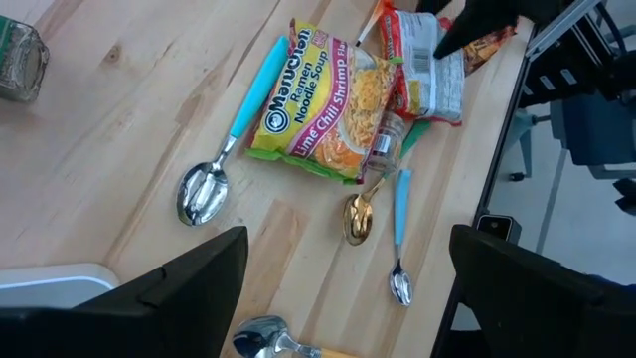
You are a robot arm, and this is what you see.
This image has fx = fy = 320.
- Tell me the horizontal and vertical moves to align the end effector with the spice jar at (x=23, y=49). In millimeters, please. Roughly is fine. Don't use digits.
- one hundred ninety-three millimetres to the left, sixty-five millimetres up
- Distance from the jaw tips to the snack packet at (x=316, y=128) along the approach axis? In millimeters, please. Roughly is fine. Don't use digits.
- one hundred eighty-seven millimetres
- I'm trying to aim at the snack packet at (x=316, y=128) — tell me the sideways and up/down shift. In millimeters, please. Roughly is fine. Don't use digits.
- fifteen millimetres to the left, two millimetres up
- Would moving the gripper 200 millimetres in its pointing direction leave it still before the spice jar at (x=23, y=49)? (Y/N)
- N
